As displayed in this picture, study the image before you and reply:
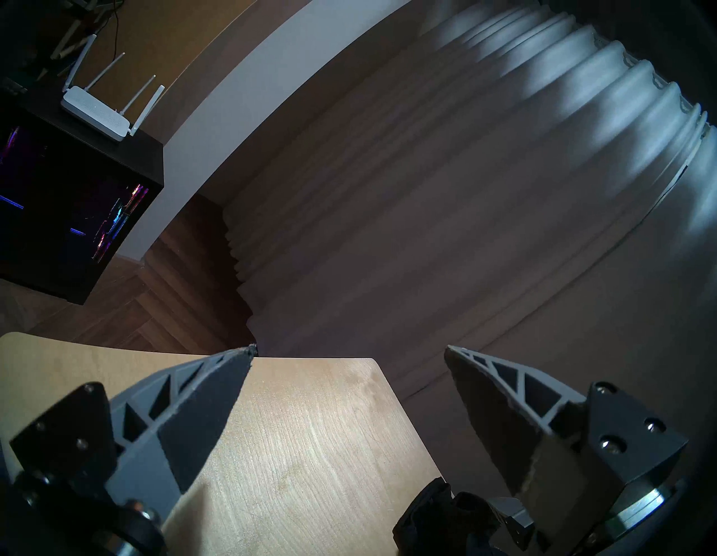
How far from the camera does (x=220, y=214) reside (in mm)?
2018

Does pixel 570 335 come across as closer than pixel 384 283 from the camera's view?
Yes

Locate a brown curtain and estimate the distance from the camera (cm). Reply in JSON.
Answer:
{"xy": [466, 193], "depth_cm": 117.9}

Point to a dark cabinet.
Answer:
(77, 193)

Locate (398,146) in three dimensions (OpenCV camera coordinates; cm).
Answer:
(24.1, -69.3, 141.9)

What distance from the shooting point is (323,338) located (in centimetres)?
128.6

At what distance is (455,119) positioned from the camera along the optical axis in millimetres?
1315

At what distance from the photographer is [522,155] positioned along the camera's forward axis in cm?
111.2

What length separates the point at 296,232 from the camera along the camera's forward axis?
1.562m

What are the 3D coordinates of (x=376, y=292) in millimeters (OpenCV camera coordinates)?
(103, 74, 1231)

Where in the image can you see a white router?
(96, 113)

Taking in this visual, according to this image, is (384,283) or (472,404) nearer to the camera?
(472,404)

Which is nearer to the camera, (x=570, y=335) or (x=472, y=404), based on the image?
(x=472, y=404)

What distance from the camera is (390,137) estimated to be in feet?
4.804

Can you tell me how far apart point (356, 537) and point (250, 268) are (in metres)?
1.589

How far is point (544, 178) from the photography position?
1046mm

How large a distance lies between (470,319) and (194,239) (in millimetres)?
1555

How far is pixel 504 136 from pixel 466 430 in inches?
50.13

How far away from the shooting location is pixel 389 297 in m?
1.199

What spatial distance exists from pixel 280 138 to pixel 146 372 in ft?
6.488
